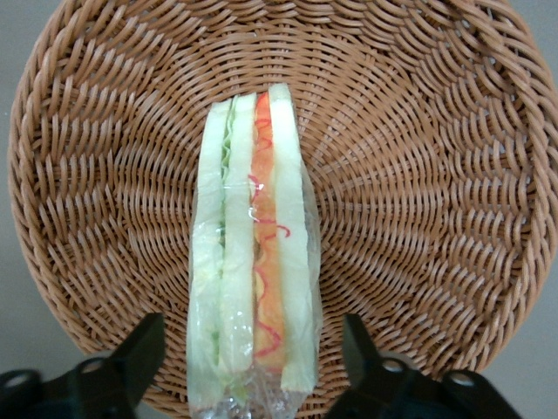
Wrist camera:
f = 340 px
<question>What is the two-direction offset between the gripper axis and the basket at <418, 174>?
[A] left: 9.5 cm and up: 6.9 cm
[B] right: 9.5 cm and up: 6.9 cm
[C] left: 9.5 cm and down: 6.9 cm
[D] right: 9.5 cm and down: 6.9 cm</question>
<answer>[B] right: 9.5 cm and up: 6.9 cm</answer>
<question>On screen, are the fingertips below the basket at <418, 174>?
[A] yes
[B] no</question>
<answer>[A] yes</answer>
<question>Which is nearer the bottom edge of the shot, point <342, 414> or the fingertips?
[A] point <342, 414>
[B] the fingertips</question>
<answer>[A] point <342, 414></answer>
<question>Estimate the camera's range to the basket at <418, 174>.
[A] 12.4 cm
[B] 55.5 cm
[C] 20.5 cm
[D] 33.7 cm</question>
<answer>[C] 20.5 cm</answer>
